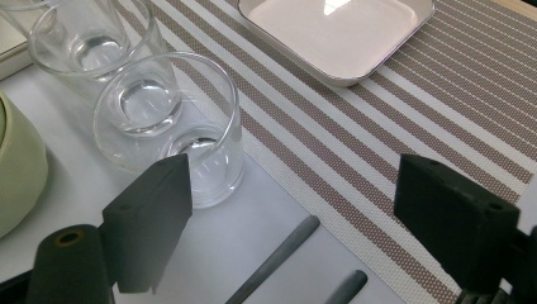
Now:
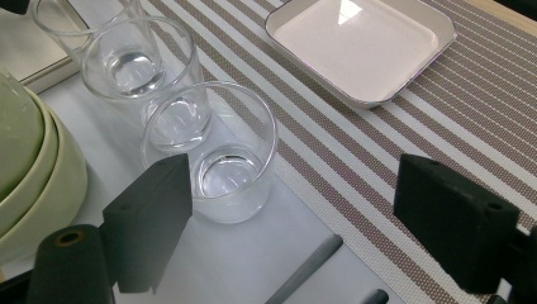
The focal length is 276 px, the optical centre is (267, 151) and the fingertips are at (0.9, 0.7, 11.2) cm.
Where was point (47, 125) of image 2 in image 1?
out of view
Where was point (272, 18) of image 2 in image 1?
out of view
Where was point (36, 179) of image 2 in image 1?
out of view
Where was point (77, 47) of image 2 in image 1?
[32, 25]
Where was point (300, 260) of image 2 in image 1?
[276, 242]
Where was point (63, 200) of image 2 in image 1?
[13, 187]
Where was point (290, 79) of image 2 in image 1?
[265, 59]
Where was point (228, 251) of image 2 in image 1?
[201, 236]
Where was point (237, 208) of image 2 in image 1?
[210, 192]
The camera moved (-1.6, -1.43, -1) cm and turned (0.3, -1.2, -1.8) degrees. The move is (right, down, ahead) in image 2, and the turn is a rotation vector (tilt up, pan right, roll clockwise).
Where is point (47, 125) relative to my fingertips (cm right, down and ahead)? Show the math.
In image 1: out of view, so can't triangulate
Depth by eye ~ 16.5 cm
Right of the camera ~ -13.3 cm
Down from the camera ~ -1.6 cm
From the fingertips = (right, down, depth) - fingertips = (-13.3, -1.6, 16.5) - (0.9, 0.7, 11.2) = (-14.2, -2.3, 5.3) cm
If I closed now, would that point be between the fingertips? no
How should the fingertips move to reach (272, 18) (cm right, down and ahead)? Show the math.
In image 1: out of view, so can't triangulate
Depth by eye ~ 28.7 cm
Right of the camera = (x - centre x) * depth / focal length = (272 - 267) * 28.7 / 276 = 0.5 cm
Down from the camera = (y - centre y) * depth / focal length = (18 - 151) * 28.7 / 276 = -13.8 cm
From the fingertips = (right, down, depth) - fingertips = (0.5, -13.8, 28.7) - (0.9, 0.7, 11.2) = (-0.4, -14.5, 17.5) cm
If I closed now, would that point be between the fingertips? no
